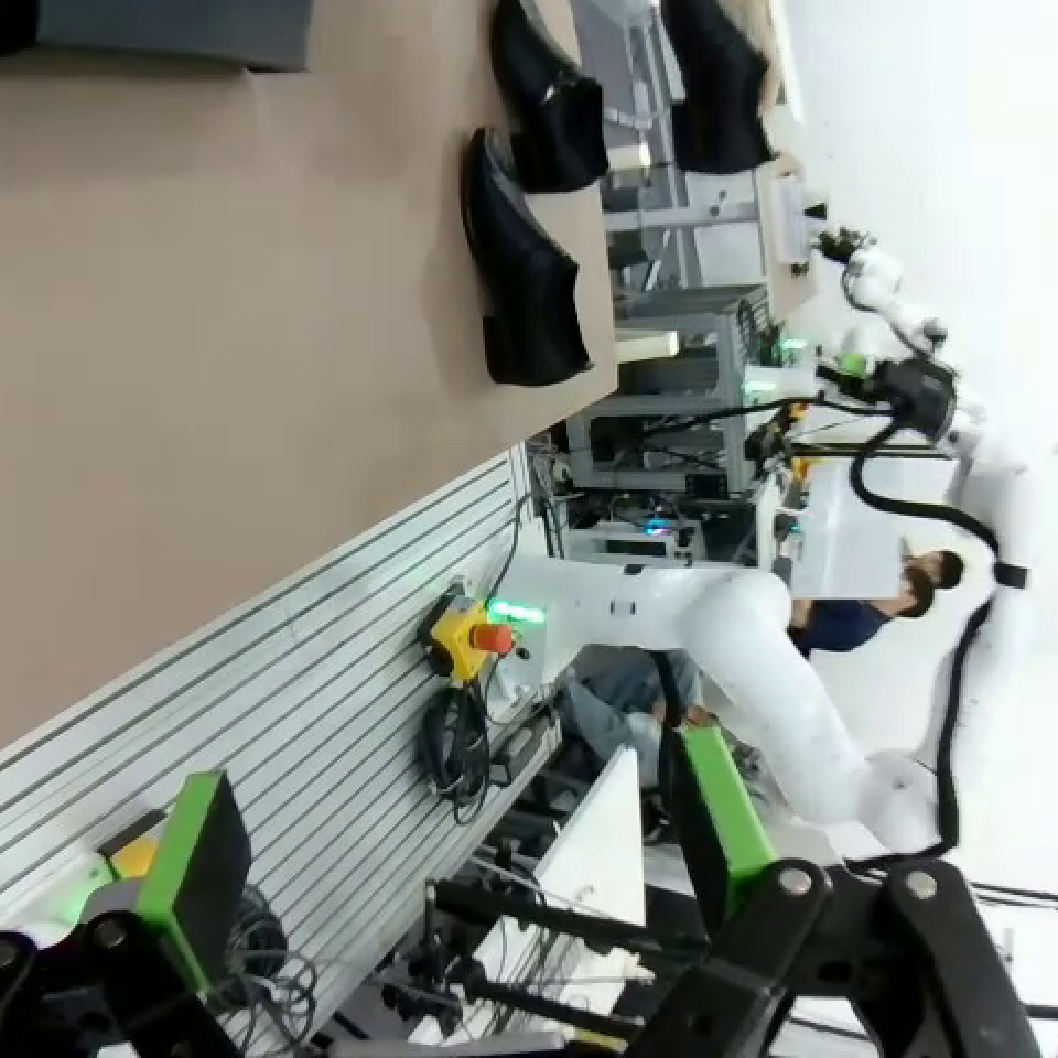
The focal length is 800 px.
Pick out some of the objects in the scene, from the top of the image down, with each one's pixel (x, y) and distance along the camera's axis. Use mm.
black leather shoe: [556, 104], 789 mm
black leather shoe: [532, 331], 781 mm

